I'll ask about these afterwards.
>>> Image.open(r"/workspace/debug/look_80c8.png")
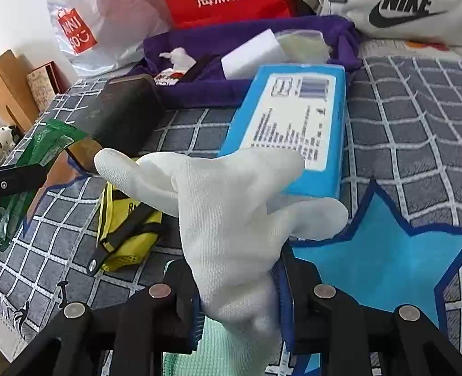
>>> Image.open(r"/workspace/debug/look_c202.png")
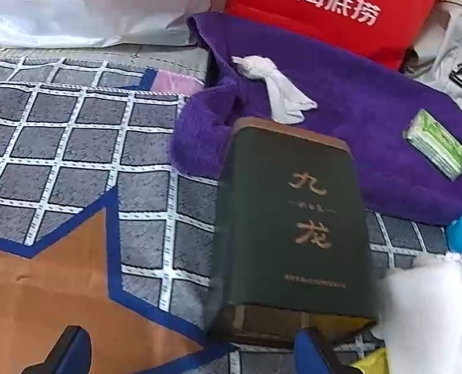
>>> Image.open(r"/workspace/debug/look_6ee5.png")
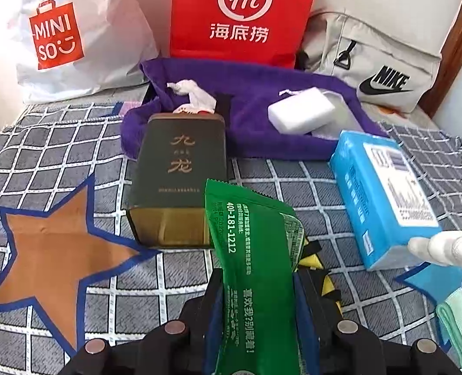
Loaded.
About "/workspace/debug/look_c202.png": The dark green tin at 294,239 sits six inches from the camera.
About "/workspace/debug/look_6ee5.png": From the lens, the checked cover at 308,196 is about twelve inches away.
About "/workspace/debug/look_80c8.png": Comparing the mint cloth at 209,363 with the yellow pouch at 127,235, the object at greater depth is the yellow pouch.
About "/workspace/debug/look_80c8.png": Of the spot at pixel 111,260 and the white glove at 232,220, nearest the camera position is the white glove at 232,220.
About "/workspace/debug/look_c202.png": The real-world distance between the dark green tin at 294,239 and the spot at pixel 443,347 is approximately four inches.
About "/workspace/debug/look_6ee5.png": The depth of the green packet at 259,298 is four inches.
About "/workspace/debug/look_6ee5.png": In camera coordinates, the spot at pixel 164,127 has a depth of ten inches.
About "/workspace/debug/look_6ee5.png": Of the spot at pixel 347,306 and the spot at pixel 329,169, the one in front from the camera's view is the spot at pixel 347,306.
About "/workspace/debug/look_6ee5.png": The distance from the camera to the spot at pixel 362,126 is fifteen inches.
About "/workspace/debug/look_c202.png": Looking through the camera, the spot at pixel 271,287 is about six inches away.
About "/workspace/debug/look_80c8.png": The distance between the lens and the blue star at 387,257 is seven inches.
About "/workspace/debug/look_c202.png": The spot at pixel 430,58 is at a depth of sixteen inches.
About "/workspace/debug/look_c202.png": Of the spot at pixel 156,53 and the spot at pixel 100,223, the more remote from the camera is the spot at pixel 156,53.
